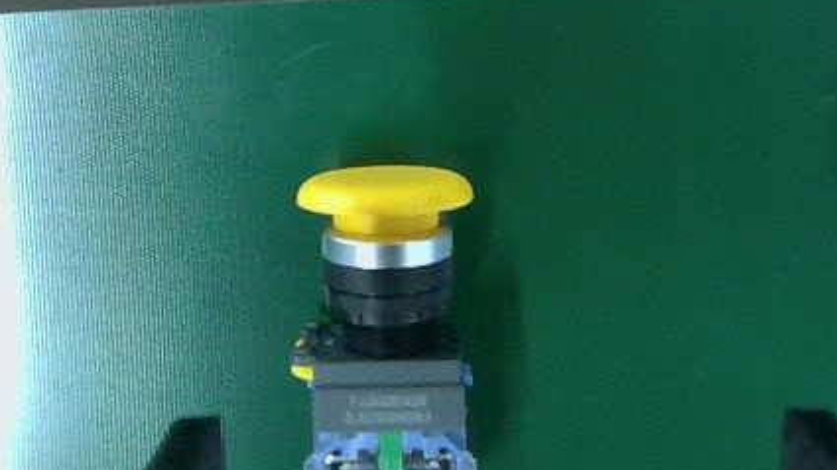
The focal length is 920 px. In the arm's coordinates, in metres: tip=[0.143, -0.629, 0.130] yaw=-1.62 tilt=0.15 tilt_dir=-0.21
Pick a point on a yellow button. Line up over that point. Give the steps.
Yellow button: at (375, 203)
Where the gripper would land: (471, 344)
Offset right in the image ≈ -0.023 m
Offset up in the image ≈ 0.037 m
Image right, in the arm's axes = (cos(yaw), sin(yaw)) = (cos(-1.62), sin(-1.62)) = (-0.049, -0.999)
Image up, in the arm's axes = (-sin(yaw), cos(yaw)) = (0.999, -0.049)
Move = offset right × image right + offset up × image up = -0.023 × (-0.049, -0.999) + 0.037 × (0.999, -0.049) = (0.038, 0.021) m
Target = tip + move = (0.143, -0.629) + (0.038, 0.021) = (0.181, -0.608) m
Length of the move = √(0.038² + 0.021²) = 0.043 m
Already lined up (within 0.02 m)? 0.043 ≥ 0.02, so no
